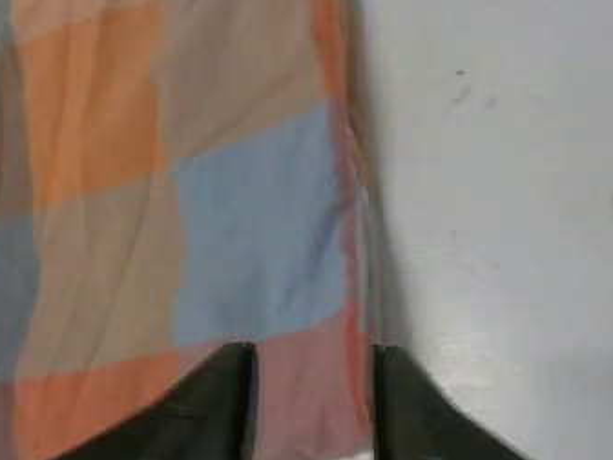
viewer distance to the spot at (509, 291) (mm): 309
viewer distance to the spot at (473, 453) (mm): 87
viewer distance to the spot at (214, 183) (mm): 365
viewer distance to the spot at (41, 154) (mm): 415
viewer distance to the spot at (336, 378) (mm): 317
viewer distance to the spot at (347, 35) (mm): 361
